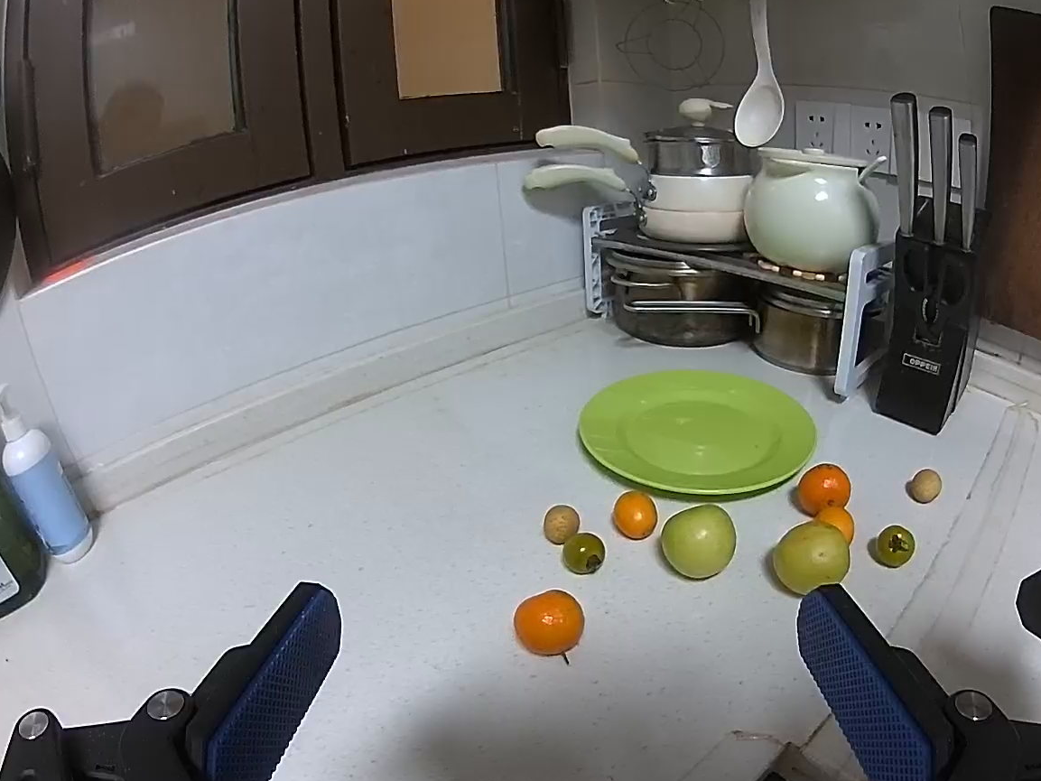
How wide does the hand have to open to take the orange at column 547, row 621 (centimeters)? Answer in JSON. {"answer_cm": 4.0}
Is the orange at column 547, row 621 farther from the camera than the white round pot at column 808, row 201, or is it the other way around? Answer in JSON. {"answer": "white round pot"}
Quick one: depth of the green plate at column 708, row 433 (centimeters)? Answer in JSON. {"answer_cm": 50.9}
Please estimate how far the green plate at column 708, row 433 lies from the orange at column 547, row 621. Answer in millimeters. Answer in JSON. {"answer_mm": 274}
